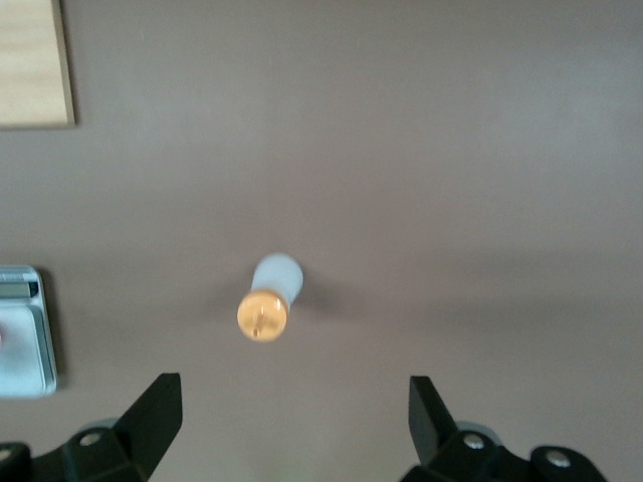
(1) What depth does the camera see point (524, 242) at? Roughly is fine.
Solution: 54cm
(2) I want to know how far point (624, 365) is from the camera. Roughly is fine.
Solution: 57cm
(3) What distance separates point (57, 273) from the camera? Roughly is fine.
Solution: 58cm
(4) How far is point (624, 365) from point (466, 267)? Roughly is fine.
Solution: 28cm
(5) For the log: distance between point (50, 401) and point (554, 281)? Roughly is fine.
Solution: 80cm
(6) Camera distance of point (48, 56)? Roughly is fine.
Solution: 51cm
